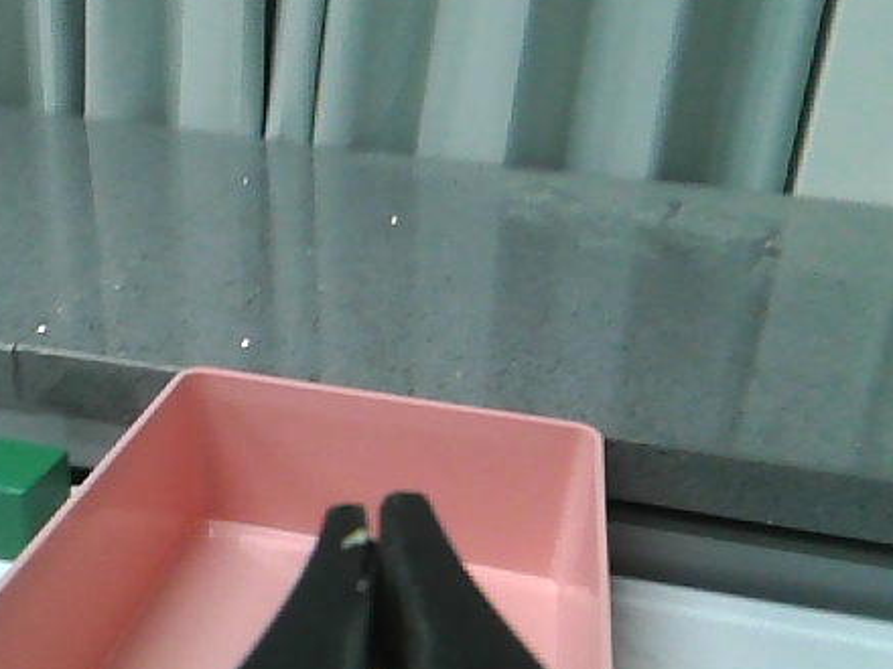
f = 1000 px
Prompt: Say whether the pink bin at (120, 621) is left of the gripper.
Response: Yes.

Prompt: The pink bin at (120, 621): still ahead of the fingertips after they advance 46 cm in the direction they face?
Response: No.

